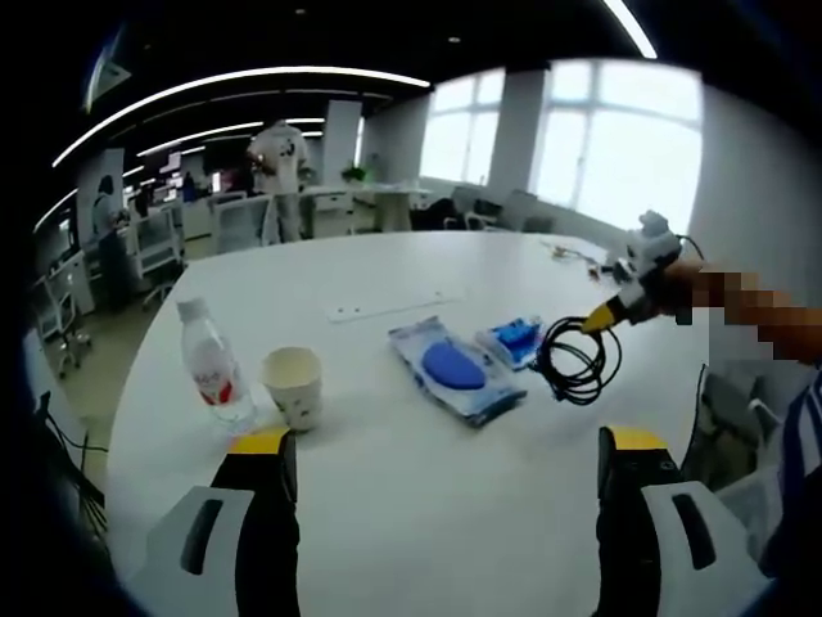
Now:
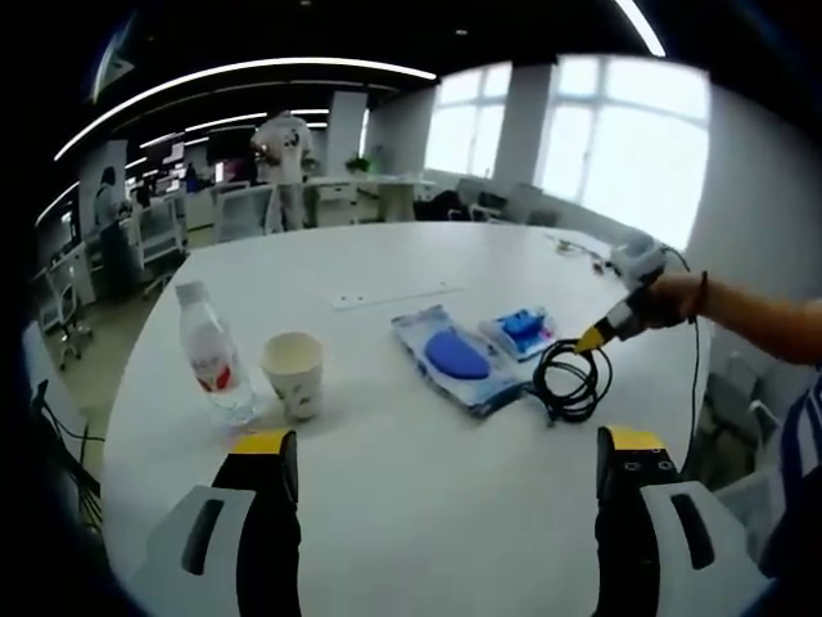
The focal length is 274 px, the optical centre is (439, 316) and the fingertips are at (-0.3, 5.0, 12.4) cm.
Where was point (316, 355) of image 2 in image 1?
[315, 369]
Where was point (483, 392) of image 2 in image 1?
[479, 402]
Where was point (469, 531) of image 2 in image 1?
[467, 537]
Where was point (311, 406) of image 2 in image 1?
[310, 418]
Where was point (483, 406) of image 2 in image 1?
[479, 416]
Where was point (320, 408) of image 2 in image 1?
[319, 420]
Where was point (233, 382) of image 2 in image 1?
[235, 396]
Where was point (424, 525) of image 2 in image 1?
[422, 531]
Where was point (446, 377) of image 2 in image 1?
[442, 387]
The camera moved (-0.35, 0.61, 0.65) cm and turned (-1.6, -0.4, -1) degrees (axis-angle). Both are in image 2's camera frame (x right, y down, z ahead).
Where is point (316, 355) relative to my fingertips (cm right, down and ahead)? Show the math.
Same point in image 1: (315, 369)
Lens distortion: small
Without the rotation = (315, 369) rotated by (1.6, 0.4, 1) degrees = (317, 359)
Disparity in y = 359 - 355 = 4 px, too small to triangulate
Estimated depth: about 25.4 cm
Right of the camera: about -12.4 cm
Down from the camera: about 3.9 cm
Offset = (right, down, depth) - fingertips = (-12.4, 3.9, 25.4) - (-0.3, 5.0, 12.4) = (-12.1, -1.1, 13.0) cm
If I closed now, would that point be between the fingertips? no
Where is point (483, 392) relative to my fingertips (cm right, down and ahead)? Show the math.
Same point in image 1: (479, 402)
Lens distortion: small
Without the rotation = (479, 402) rotated by (1.6, 0.4, 1) degrees = (479, 394)
Disparity in x = 479 - 483 = -4 px, too small to triangulate
Estimated depth: about 33.3 cm
Right of the camera: about 5.5 cm
Down from the camera: about 9.6 cm
Offset = (right, down, depth) - fingertips = (5.5, 9.6, 33.3) - (-0.3, 5.0, 12.4) = (5.8, 4.6, 20.9) cm
If I closed now, would that point be between the fingertips? no
